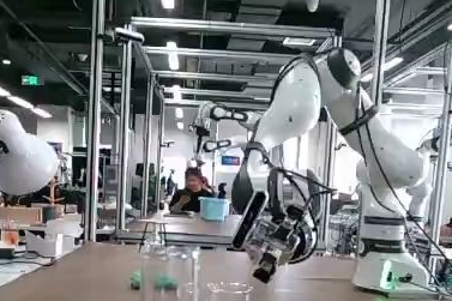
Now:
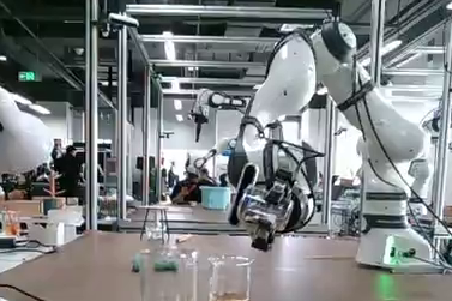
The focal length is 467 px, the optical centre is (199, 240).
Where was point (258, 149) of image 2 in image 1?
[262, 176]
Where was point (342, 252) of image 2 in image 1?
[339, 273]
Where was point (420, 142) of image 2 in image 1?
[419, 169]
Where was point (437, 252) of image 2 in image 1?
[432, 276]
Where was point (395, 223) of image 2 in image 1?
[392, 248]
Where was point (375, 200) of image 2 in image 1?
[374, 224]
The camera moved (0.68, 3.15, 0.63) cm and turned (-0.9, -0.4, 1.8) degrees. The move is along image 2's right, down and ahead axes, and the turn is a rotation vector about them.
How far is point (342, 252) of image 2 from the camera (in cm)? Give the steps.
Same point in image 1: (339, 273)
Lens distortion: small
With the camera's turn undone = (339, 273) rotated by (0.9, 0.4, -1.8) degrees = (343, 261)
Parallax in y = 261 − 252 = 9 px, too small to triangulate
Depth ≈ 157.4 cm
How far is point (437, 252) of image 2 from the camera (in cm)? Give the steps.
Same point in image 1: (432, 276)
Lens distortion: small
With the camera's turn undone = (432, 276) rotated by (0.9, 0.4, -1.8) degrees = (437, 261)
Parallax in y = 261 − 252 = 9 px, too small to triangulate
Depth ≈ 131.2 cm
